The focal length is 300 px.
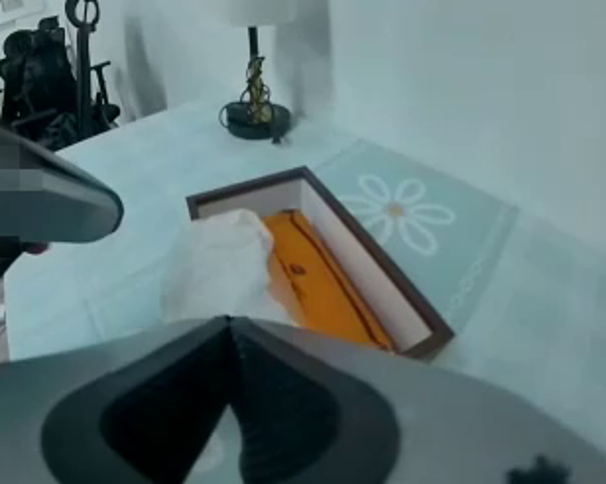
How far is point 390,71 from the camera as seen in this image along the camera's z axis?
1.399ft

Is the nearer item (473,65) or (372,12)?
(473,65)

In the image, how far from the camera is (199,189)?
0.424m

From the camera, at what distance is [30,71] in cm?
106.8

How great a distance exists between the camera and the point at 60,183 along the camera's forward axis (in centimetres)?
9.4

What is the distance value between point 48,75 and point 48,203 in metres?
2.106

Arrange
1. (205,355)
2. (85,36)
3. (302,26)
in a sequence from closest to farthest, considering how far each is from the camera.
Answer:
(205,355)
(302,26)
(85,36)

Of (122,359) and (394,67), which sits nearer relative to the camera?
(122,359)

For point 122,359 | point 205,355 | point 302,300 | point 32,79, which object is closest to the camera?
point 122,359

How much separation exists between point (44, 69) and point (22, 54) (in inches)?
12.71

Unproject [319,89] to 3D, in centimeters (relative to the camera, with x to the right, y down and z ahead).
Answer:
(4.3, -29.4, 53.7)

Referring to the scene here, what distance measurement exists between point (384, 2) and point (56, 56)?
2.101 m

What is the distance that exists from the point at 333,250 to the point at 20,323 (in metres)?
0.346

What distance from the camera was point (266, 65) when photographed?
590 millimetres

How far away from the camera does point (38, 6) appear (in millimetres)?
2819

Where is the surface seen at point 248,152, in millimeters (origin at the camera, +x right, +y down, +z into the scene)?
(-92, -155, 498)

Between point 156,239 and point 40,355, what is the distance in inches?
7.50

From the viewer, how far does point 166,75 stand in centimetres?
95.7

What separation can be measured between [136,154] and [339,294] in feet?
1.548

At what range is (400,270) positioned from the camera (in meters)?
0.222

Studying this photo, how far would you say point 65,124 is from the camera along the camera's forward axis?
910 millimetres

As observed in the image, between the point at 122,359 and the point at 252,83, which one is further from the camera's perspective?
the point at 252,83

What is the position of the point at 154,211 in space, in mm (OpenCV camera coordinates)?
(-209, -37, 386)
